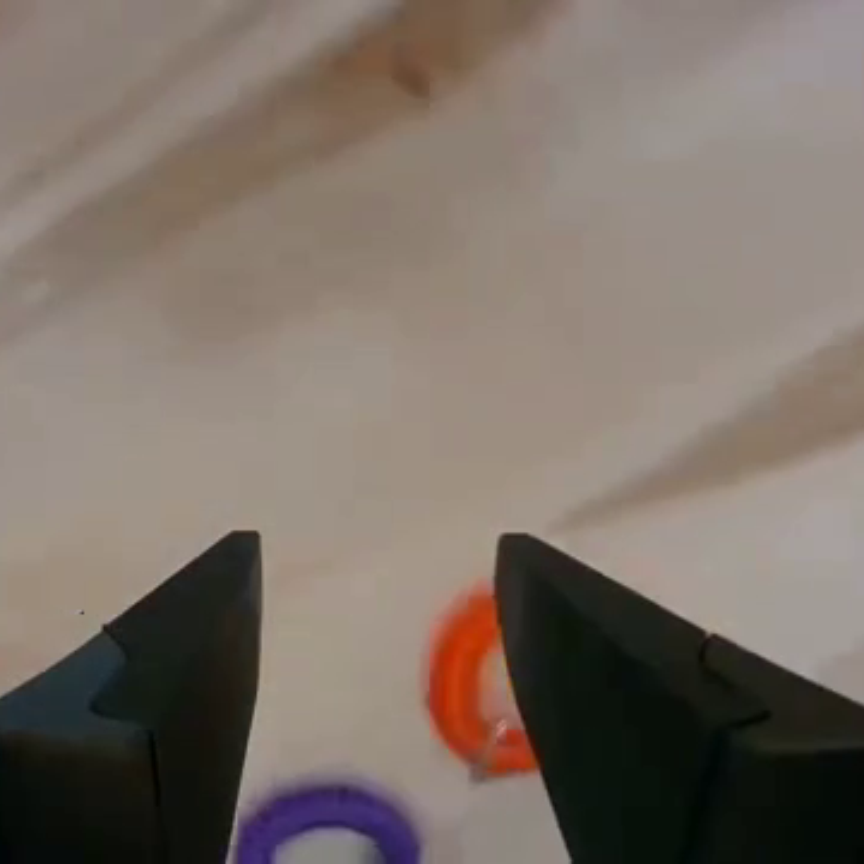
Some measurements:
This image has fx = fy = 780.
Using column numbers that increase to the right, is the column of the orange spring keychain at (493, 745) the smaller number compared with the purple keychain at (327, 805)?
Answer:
No
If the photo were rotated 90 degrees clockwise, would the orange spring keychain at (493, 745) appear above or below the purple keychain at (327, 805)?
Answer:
Below
